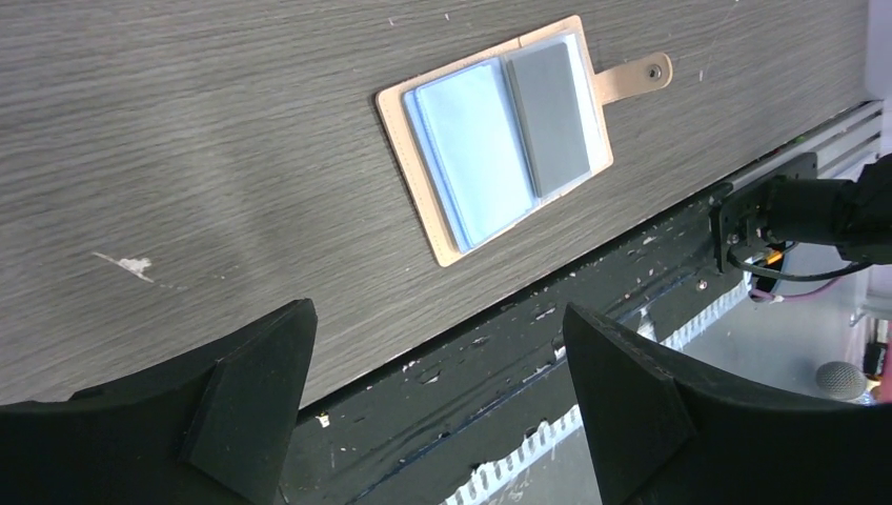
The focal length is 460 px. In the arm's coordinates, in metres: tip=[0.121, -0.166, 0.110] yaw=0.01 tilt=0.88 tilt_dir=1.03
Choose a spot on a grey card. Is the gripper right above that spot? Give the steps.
Grey card: pixel (540, 71)
Where the gripper would land: (332, 263)
Error right in the picture ≈ 0.127 m
Error up in the picture ≈ 0.108 m
Picture right, in the arm's axes = (cos(yaw), sin(yaw)) = (cos(0.01), sin(0.01)) = (1.000, 0.010)
Picture up, in the arm's axes = (-sin(yaw), cos(yaw)) = (-0.010, 1.000)
Move = error right · picture right + error up · picture up = 0.127 · (1.000, 0.010) + 0.108 · (-0.010, 1.000) = (0.126, 0.109) m
Target = tip + move = (0.121, -0.166) + (0.126, 0.109) = (0.247, -0.057) m
Length of the move = √(0.126² + 0.109²) = 0.167 m
Lined up (within 0.02 m)? 0.167 ≥ 0.02, so no
